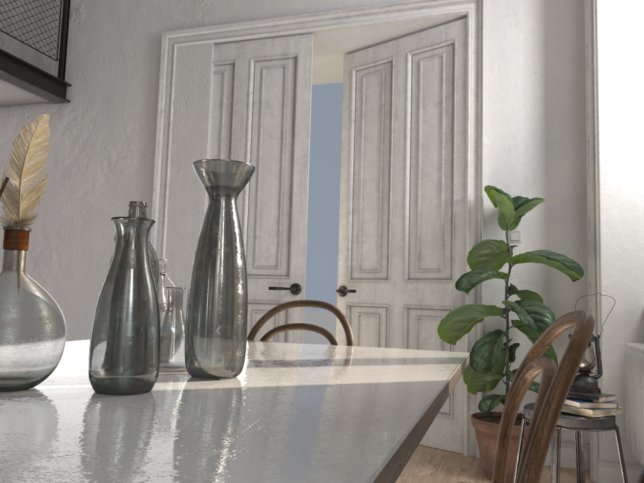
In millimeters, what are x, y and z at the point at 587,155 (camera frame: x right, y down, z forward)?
(1492, -484, 3350)

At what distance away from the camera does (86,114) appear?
472cm

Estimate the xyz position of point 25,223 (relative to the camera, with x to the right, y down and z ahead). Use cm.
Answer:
(-45, -3, 89)

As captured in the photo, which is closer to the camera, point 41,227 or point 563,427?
point 563,427

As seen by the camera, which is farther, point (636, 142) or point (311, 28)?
point (311, 28)

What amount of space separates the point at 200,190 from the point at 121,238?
3552 millimetres

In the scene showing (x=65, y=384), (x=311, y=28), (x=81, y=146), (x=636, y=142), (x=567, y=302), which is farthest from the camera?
(x=81, y=146)

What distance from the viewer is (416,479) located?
3096 millimetres

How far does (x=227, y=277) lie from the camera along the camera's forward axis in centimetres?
103

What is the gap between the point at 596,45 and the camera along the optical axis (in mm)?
3300

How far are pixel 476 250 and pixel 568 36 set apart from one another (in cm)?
146

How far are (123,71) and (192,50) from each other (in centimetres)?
61

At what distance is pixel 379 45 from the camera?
435 cm

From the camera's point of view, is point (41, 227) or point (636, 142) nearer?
point (636, 142)

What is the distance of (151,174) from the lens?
449 centimetres

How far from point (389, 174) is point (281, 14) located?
1.41 m

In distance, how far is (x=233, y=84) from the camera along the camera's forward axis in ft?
14.4

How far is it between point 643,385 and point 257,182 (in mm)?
2716

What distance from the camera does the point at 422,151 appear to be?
4.06 m

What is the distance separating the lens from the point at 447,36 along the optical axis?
3.99 meters

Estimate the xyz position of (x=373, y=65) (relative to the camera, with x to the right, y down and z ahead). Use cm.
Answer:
(38, -130, 439)

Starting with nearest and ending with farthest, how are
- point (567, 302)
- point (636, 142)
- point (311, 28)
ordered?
point (636, 142) → point (567, 302) → point (311, 28)

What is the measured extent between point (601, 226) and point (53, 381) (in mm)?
2981
